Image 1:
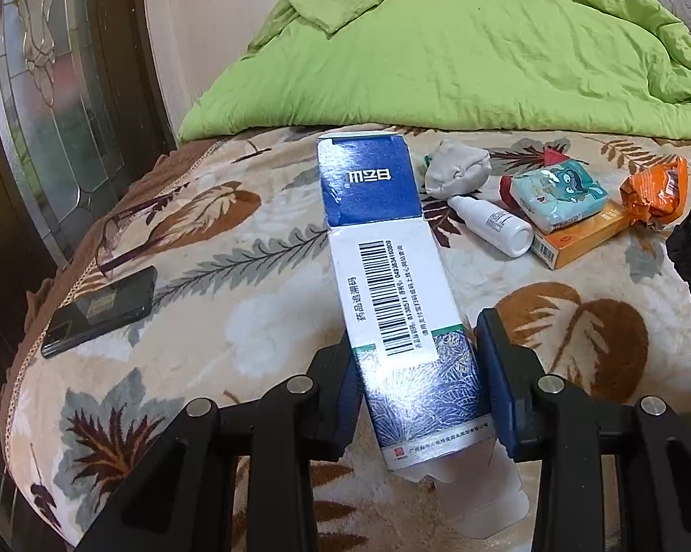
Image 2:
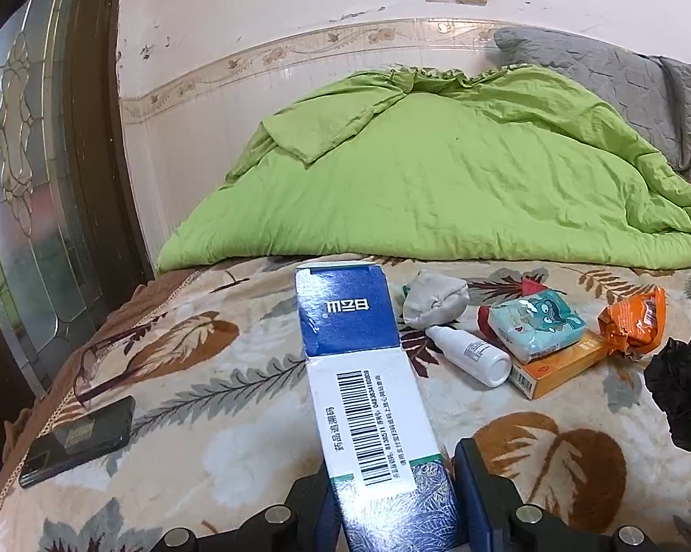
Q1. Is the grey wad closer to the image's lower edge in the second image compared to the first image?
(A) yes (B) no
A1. A

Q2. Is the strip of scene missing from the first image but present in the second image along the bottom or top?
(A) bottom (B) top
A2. B

